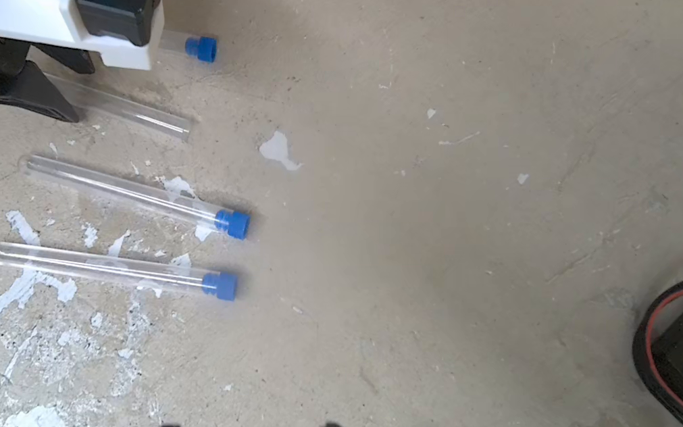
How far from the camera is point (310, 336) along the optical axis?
0.928 ft

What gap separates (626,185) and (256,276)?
9.91 inches

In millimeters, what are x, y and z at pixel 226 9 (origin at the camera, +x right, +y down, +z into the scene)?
(-88, -146, 331)

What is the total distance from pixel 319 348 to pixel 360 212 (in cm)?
8.5

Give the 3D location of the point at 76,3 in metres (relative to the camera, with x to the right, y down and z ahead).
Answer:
(-0.118, -0.088, 0.180)

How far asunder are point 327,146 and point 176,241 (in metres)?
0.119

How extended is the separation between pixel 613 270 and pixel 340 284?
0.563 feet

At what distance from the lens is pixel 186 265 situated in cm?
27.9

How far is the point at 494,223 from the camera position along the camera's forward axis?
1.060ft

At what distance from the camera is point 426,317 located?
29.9 centimetres

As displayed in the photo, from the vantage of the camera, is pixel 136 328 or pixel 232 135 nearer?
pixel 136 328

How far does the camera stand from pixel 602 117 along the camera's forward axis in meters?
0.359

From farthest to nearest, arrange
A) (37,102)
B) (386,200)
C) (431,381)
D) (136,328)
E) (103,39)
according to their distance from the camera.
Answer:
(386,200)
(431,381)
(136,328)
(37,102)
(103,39)

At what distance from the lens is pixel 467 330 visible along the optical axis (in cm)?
30.2

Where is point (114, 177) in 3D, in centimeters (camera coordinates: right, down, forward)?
(-15.4, -2.3, 28.4)

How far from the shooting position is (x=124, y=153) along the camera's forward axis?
290 millimetres

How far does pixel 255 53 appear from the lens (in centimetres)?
32.6

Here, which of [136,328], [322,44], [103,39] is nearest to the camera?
[103,39]

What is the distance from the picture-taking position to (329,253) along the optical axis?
11.74 inches

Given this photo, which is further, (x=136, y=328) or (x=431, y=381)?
(x=431, y=381)

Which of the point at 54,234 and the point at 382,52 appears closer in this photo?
the point at 54,234

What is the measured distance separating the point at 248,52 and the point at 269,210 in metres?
0.114

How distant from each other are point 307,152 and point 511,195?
13.7 centimetres
